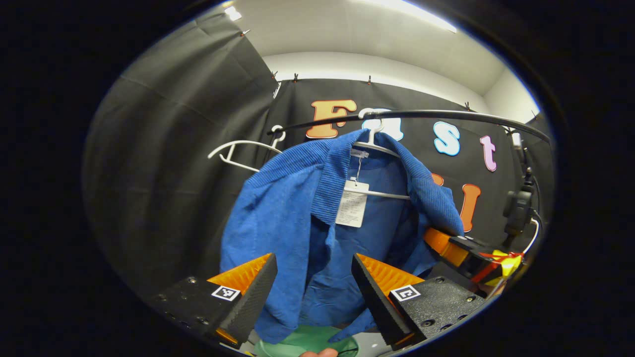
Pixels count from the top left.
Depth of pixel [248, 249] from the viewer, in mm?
208 mm
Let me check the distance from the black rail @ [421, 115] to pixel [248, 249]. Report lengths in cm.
38.4 cm
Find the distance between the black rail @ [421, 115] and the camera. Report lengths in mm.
212 mm
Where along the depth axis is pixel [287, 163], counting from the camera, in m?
0.260 m
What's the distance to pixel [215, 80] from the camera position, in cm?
45.8 cm
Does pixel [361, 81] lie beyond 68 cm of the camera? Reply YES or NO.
YES
